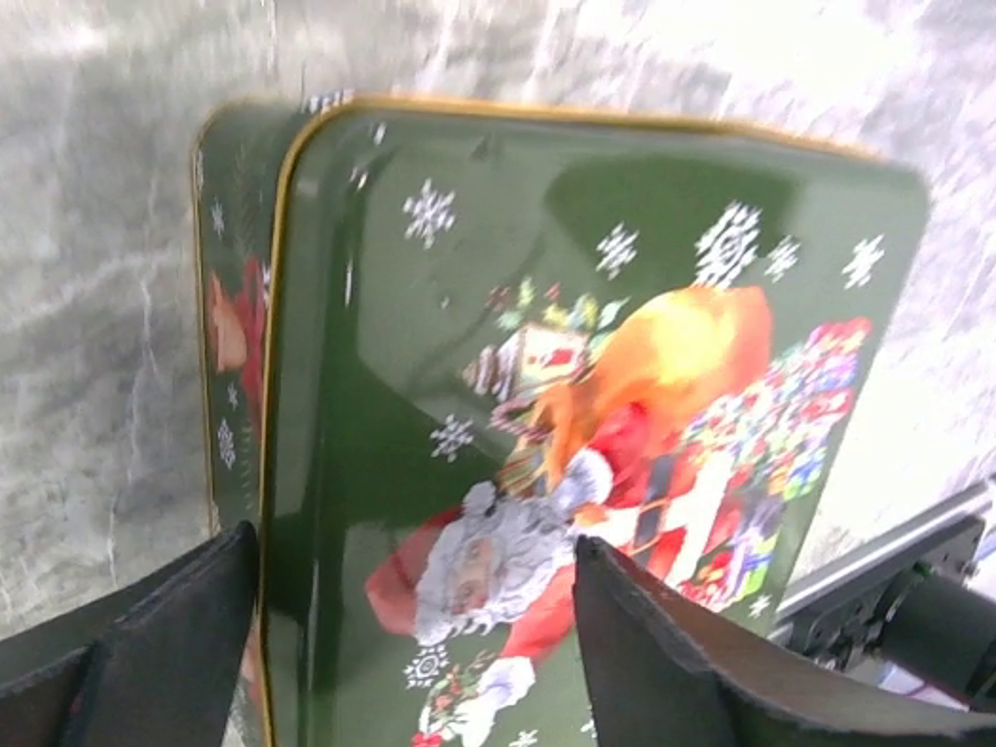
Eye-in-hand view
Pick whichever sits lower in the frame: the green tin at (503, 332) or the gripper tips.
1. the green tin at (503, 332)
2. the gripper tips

2

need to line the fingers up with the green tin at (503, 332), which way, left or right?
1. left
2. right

2

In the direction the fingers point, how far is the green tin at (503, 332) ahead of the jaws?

19mm

